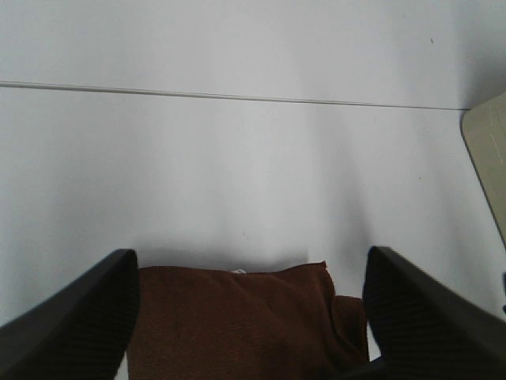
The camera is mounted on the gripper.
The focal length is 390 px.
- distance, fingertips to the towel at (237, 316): 6.3 inches
